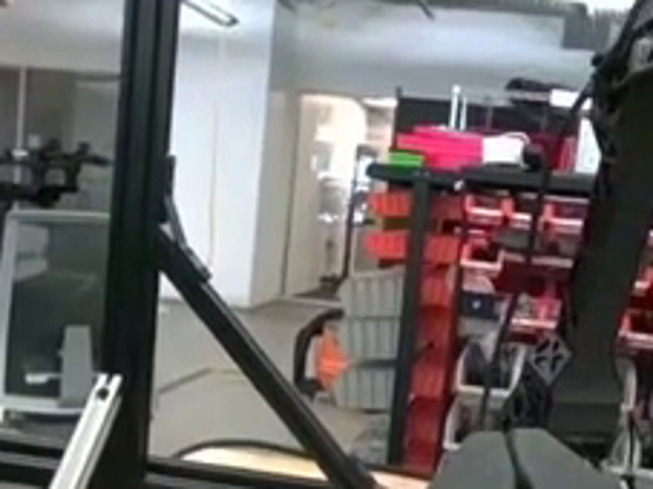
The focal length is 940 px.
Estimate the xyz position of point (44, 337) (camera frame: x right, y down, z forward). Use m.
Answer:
(-0.863, 0.294, 2.948)

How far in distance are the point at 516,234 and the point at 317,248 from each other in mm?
2588

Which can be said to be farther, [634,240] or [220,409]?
[220,409]

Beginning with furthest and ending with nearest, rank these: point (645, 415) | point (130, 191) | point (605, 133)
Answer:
point (645, 415)
point (130, 191)
point (605, 133)

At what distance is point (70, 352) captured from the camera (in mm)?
2937

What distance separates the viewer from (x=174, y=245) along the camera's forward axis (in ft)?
2.56

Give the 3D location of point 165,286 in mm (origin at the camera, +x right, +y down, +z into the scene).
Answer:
(-149, 41, 889)

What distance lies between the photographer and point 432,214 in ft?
8.53

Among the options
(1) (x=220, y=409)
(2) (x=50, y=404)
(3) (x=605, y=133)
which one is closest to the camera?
(3) (x=605, y=133)

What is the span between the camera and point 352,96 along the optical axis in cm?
495.1

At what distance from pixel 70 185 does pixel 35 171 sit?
0.21 metres

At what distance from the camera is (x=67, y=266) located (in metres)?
2.97

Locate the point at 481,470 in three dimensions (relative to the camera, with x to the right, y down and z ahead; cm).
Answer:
(1.5, 2.2, 8.9)

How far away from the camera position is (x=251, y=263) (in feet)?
16.15

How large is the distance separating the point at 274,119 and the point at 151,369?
4.26 metres

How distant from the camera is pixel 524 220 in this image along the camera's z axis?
7.746 ft

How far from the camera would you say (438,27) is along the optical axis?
4931 millimetres

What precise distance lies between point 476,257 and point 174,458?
1718mm

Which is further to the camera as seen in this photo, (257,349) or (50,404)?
(50,404)

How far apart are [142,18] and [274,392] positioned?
323mm

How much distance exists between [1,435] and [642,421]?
68.94 inches

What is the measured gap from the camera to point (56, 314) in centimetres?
295.4
